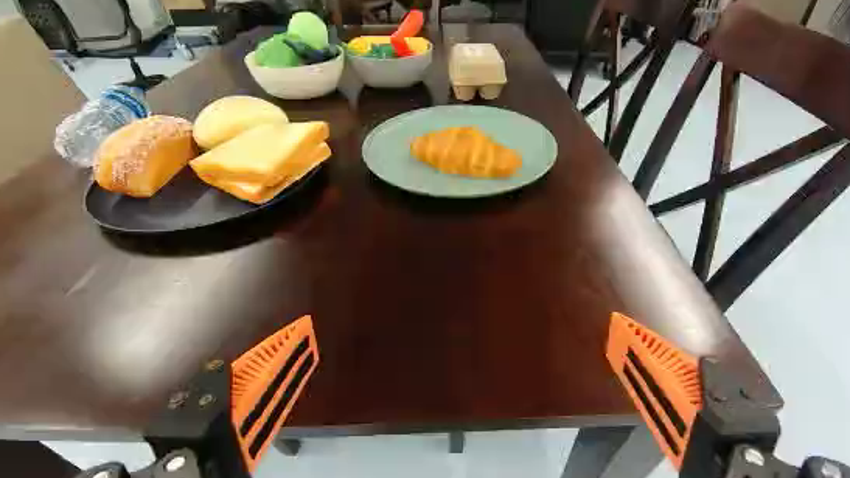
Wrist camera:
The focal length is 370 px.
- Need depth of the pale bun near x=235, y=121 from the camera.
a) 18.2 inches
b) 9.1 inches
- a)
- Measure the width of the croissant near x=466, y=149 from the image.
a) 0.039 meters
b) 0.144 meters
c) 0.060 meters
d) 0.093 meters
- c)
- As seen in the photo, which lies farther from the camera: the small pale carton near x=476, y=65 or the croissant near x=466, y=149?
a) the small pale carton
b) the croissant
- a)
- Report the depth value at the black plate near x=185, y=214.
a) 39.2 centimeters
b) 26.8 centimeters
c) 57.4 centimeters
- a)
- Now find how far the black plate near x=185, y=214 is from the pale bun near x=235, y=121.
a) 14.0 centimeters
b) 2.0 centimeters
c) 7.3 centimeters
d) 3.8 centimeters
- a)
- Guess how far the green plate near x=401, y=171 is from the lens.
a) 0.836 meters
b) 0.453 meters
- b)
